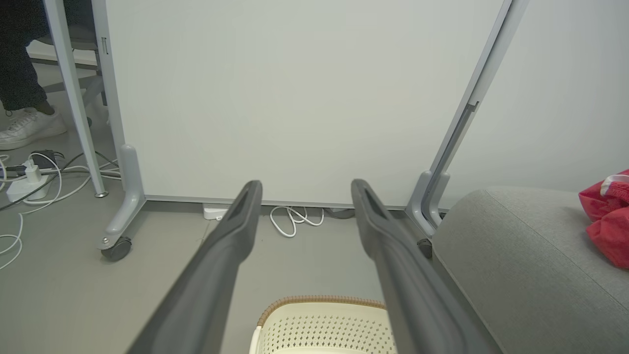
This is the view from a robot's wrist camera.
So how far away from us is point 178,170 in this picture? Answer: about 71.0 cm
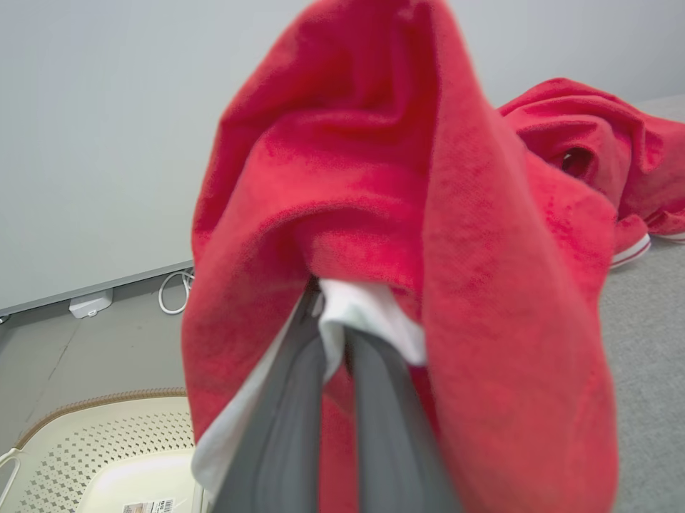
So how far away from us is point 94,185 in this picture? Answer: about 69.1 cm
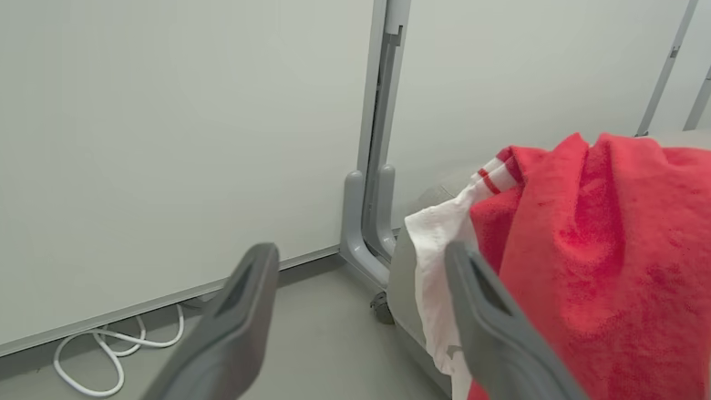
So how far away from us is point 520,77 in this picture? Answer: about 99.8 cm
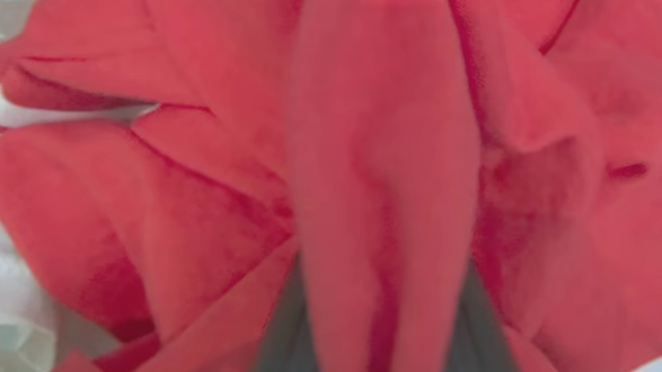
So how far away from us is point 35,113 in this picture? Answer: about 13.4 cm
